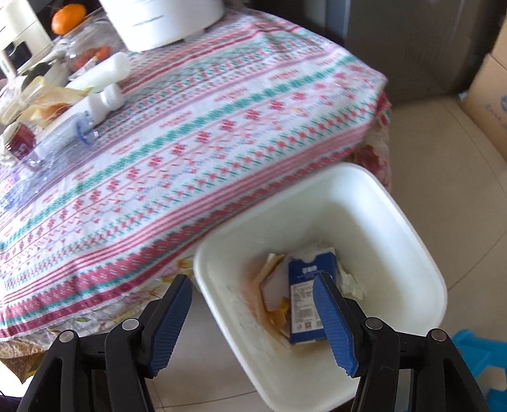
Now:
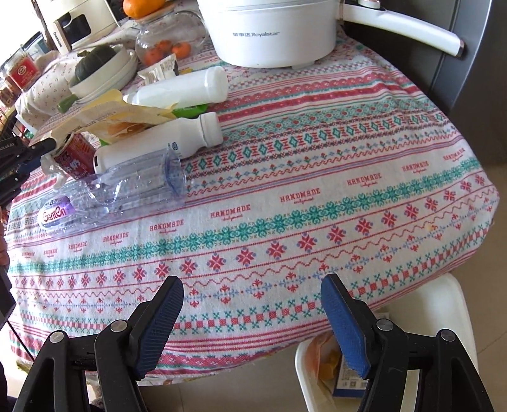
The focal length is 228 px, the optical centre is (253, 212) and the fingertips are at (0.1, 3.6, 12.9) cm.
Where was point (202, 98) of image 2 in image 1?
[110, 78]
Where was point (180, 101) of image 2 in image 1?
[95, 85]
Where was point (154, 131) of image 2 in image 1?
[73, 108]
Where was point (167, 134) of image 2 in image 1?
[82, 107]
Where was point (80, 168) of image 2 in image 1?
[26, 150]
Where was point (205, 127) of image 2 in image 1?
[108, 95]
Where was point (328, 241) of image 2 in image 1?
[196, 143]
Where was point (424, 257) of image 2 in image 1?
[290, 132]
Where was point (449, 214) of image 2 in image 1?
[316, 97]
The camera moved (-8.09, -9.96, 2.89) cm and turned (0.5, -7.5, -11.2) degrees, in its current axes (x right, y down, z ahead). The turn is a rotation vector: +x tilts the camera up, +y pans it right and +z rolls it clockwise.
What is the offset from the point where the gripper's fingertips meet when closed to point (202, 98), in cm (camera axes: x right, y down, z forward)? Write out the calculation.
In image 1: (110, 78)
Lens distortion: too large to triangulate
Depth ≈ 26.3 cm
Right of the camera ≈ -6.6 cm
Down from the camera ≈ -14.8 cm
Offset = (right, down, depth) - fingertips = (-6.6, -14.8, 26.3) - (0.1, 3.6, 12.9) = (-6.7, -18.4, 13.4) cm
Would the fingertips close on that exact spot? no
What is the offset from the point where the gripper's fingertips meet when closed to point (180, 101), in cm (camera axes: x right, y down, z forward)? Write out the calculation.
In image 1: (95, 85)
Lens distortion: too large to triangulate
Depth ≈ 26.6 cm
Right of the camera ≈ -9.7 cm
Down from the camera ≈ -14.7 cm
Offset = (right, down, depth) - fingertips = (-9.7, -14.7, 26.6) - (0.1, 3.6, 12.9) = (-9.8, -18.3, 13.7) cm
Would the fingertips close on that exact spot? no
